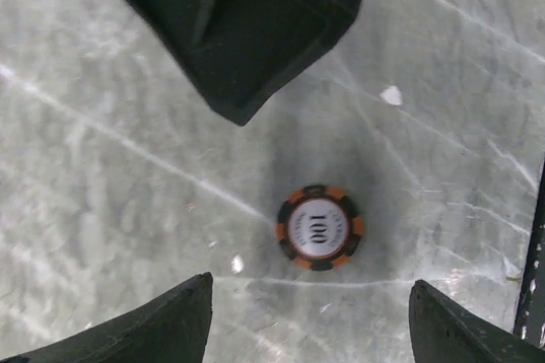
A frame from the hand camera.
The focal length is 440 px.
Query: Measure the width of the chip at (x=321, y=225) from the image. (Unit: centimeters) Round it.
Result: around 4 centimeters
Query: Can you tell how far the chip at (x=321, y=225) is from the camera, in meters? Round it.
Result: around 0.20 meters
